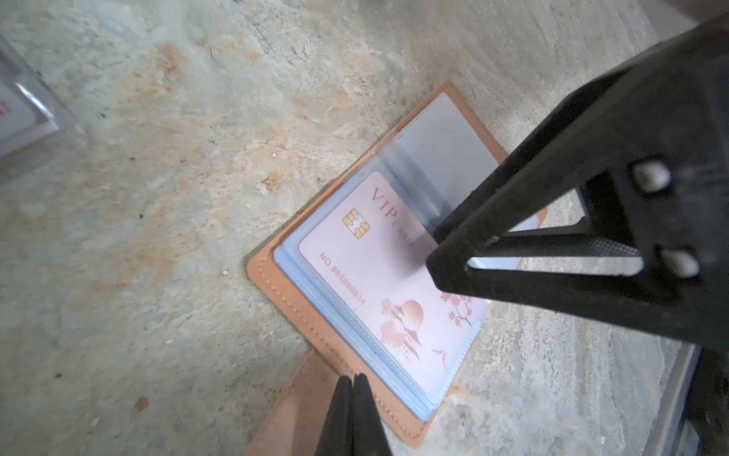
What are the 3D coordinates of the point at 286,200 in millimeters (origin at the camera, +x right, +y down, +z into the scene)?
(-28, -15, 106)

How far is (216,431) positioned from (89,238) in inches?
2.82

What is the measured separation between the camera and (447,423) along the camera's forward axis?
0.115m

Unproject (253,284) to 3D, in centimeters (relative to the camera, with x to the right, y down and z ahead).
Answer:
(-3.7, 1.6, 9.6)

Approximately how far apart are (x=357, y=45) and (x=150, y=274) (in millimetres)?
140

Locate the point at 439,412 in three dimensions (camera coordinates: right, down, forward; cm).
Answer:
(3.9, 7.2, 11.4)

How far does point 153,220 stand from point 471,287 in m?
0.118

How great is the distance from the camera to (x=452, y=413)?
117 millimetres

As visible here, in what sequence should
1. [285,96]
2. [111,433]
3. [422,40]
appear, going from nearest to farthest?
[111,433] < [285,96] < [422,40]

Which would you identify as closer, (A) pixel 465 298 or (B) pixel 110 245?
(B) pixel 110 245

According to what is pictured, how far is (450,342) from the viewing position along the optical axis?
4.71 inches

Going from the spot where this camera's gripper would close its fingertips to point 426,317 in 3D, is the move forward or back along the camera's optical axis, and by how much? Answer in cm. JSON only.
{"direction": "forward", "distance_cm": 2.1}

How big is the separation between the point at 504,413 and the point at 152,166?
0.187 meters

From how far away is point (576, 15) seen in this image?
255 millimetres

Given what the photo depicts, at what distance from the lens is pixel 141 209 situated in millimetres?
88

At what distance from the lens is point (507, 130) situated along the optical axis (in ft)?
0.574

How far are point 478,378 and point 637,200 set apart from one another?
96 mm

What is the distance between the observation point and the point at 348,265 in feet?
0.353

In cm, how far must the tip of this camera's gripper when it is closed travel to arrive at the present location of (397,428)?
3.0

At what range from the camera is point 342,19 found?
137 millimetres

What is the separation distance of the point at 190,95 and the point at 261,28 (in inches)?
1.86

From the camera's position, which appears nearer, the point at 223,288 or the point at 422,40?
the point at 223,288

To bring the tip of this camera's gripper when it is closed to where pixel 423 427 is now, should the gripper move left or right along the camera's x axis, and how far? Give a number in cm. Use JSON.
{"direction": "right", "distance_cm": 3.0}

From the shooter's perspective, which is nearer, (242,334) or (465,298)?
(242,334)

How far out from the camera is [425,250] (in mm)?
123

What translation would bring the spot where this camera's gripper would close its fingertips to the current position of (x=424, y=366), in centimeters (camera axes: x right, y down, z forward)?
(3.1, 0.2, 1.6)

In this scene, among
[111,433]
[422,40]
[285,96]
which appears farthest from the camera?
[422,40]
